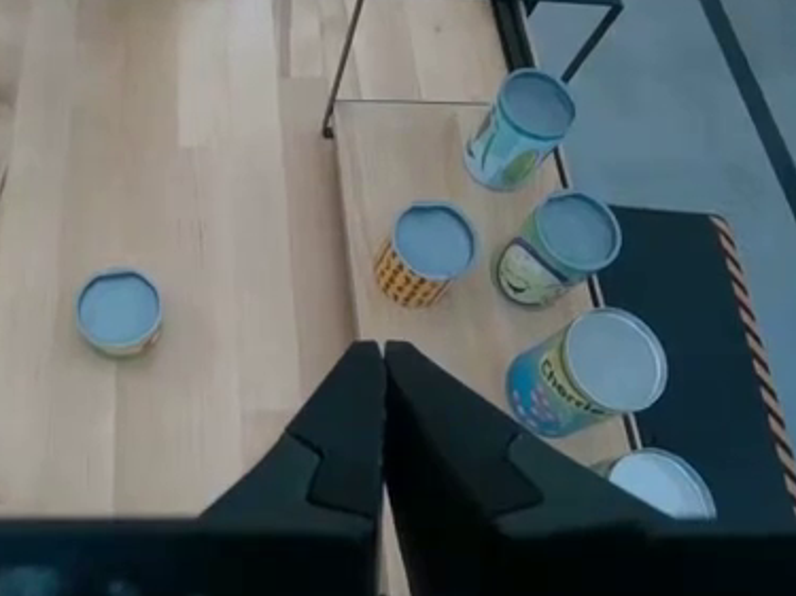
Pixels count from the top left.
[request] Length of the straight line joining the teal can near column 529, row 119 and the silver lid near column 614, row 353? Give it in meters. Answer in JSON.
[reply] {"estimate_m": 0.192}
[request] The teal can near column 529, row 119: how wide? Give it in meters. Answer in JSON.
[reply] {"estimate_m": 0.056}
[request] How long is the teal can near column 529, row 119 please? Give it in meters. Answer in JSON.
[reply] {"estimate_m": 0.100}
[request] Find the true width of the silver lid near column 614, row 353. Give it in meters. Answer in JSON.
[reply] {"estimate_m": 0.066}
